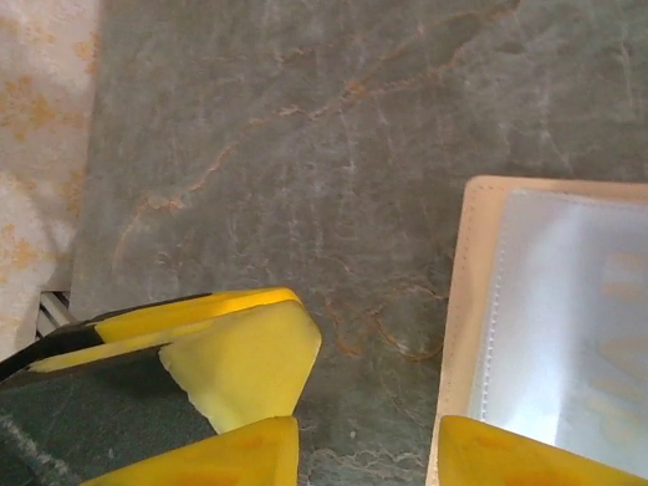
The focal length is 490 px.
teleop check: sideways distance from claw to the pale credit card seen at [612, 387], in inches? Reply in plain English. The side-to-side move that centers the gripper on the pale credit card seen at [612, 387] is 2.3 inches to the right.
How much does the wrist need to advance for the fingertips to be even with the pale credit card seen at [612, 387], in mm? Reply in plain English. In the gripper's forward direction, the gap from the tips to the pale credit card seen at [612, 387] measures 20 millimetres.
